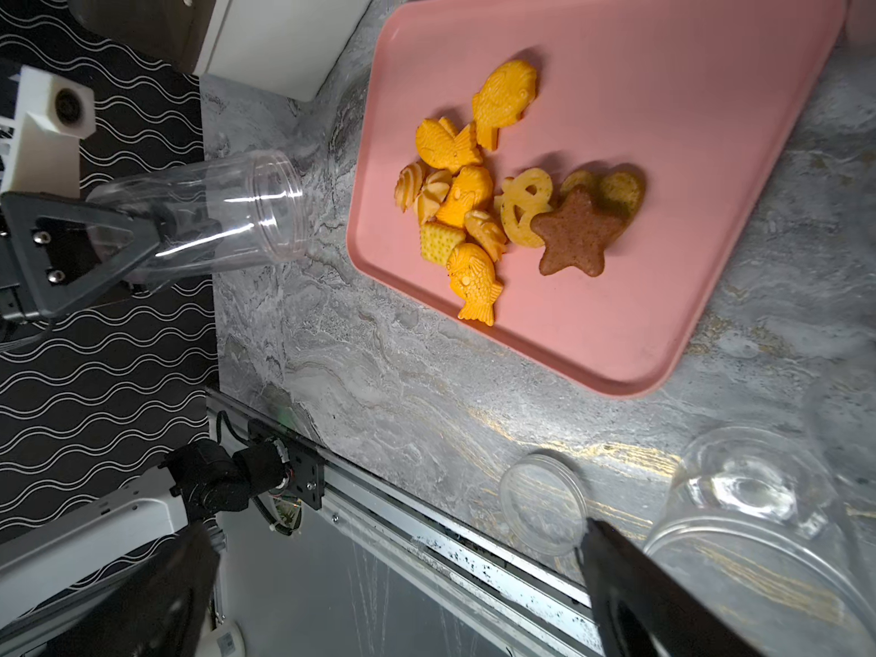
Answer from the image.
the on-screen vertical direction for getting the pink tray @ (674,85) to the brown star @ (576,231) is down
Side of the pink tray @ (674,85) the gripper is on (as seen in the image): left
